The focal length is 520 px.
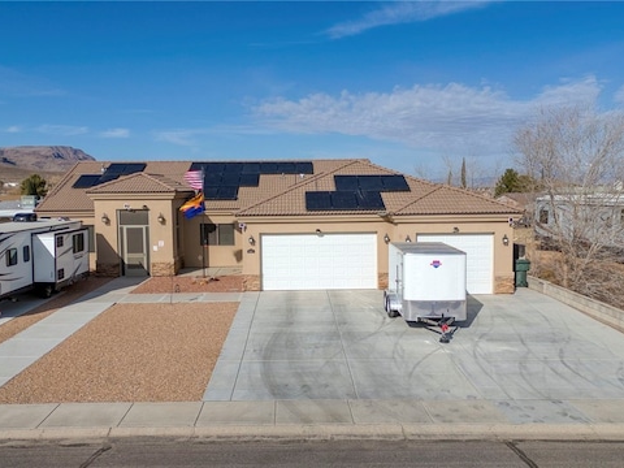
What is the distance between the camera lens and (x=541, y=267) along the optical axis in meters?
23.2

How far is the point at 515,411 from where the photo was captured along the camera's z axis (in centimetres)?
924

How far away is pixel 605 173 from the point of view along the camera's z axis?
20.7 metres

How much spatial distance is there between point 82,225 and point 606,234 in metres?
21.1

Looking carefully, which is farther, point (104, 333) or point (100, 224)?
point (100, 224)

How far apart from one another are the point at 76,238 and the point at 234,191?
8.42m

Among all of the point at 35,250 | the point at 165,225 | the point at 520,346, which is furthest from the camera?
the point at 165,225

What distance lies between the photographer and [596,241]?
19.6m

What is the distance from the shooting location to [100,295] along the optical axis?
1895 centimetres

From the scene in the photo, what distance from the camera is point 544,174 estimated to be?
74.1 feet

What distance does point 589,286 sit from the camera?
1949 centimetres

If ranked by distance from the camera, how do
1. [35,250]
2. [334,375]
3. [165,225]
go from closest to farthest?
[334,375]
[35,250]
[165,225]

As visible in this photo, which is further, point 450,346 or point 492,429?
point 450,346

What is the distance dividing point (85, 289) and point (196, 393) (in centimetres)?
1241

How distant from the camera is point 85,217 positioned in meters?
24.3

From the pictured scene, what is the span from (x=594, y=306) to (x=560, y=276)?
5260mm

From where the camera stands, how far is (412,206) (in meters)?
19.4

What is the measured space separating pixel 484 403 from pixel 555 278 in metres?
13.5

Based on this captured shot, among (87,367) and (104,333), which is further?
(104,333)

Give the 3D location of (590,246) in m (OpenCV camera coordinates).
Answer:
(10.56, 0.47, 19.84)

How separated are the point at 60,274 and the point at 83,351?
7318 millimetres

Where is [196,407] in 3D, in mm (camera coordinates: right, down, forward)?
(-2078, 3130, 9254)

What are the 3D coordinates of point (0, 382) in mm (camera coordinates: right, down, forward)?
(-6386, 3052, 10418)
